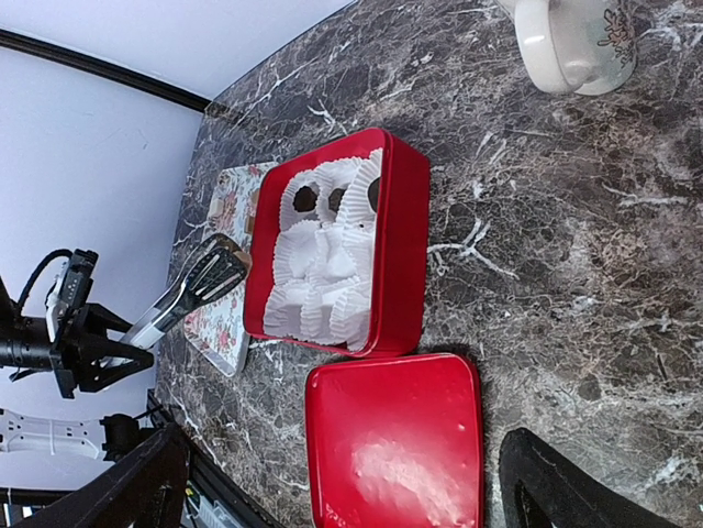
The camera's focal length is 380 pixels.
<question>How long would a straight line from the spot at (393,418) to the spot at (317,211) be in millimetres? Number only.</question>
<answer>217</answer>
<question>What's the distance to the spot at (567,202) from the camera position in millimetres? Number only.</question>
<answer>224</answer>
<question>I'd like the distance from the camera to the spot at (215,213). In millimetres, please. Number only.</question>
<answer>607</answer>
<question>Is the spot at (127,156) further back in the scene than the spot at (661,318)? Yes or no?</question>
<answer>yes</answer>
<question>The spot at (393,418) is it farther from camera than the spot at (554,92)? Yes or no?</question>
<answer>yes</answer>
<question>Depth reading at the spot at (317,211) in millimetres? Number only.</question>
<answer>389</answer>
<question>In three-dimensional space, how far apart are the spot at (661,318) and the spot at (567,202) in millimetres? Number only.</question>
<answer>101</answer>
<question>Work out how far the spot at (215,213) is from the spot at (127,156). In millimetres, please. Number only.</question>
<answer>351</answer>
